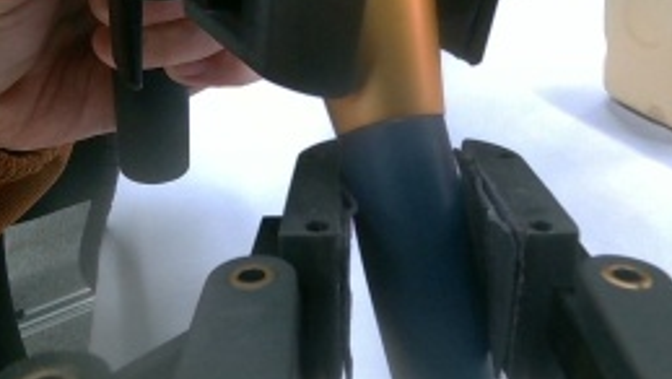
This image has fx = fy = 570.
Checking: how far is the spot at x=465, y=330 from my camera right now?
8.2 centimeters
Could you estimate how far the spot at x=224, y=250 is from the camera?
29.9 centimeters
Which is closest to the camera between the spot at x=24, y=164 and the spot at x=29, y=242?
the spot at x=24, y=164
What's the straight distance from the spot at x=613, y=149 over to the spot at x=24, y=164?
27.7 centimeters
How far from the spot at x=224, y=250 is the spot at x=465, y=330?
23.0 centimeters
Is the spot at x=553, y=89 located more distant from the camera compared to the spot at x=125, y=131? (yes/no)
yes
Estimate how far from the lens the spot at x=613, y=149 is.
29.5 centimeters
